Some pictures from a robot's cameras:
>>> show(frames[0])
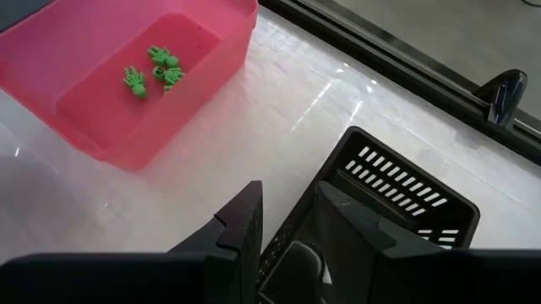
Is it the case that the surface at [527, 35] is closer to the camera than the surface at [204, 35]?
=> No
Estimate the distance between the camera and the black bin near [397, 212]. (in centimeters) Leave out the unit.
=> 24.0
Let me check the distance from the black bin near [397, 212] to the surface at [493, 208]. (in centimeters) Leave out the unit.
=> 9.9
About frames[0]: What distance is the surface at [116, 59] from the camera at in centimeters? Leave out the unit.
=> 27.5
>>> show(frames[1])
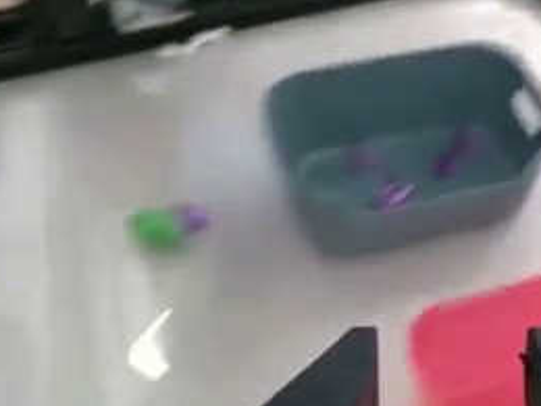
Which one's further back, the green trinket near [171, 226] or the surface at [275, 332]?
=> green trinket near [171, 226]
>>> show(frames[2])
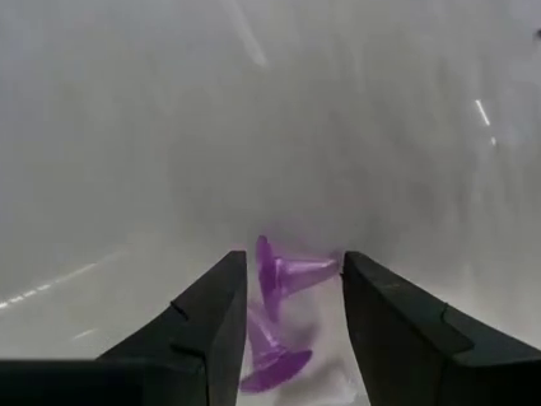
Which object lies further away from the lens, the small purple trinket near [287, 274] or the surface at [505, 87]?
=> small purple trinket near [287, 274]
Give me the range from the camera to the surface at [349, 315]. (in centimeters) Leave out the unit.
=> 10.0
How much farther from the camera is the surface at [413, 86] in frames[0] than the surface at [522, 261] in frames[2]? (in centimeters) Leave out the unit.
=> 19.3
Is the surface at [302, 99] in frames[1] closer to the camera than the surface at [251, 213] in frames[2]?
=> No
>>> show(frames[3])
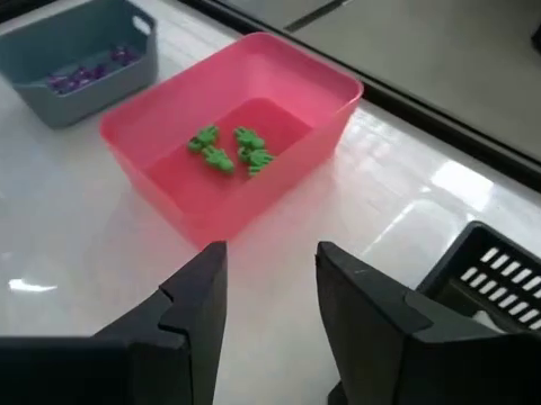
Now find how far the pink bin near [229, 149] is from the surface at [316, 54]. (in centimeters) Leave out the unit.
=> 16.5
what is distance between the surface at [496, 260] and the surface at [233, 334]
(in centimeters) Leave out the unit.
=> 17.9
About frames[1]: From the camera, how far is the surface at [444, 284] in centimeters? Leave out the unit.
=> 35.9
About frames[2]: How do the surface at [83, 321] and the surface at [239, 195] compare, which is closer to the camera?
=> surface at [239, 195]
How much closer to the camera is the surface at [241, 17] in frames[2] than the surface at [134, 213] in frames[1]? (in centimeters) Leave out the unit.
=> 33.2
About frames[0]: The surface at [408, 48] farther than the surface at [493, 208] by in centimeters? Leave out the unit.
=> 120.7
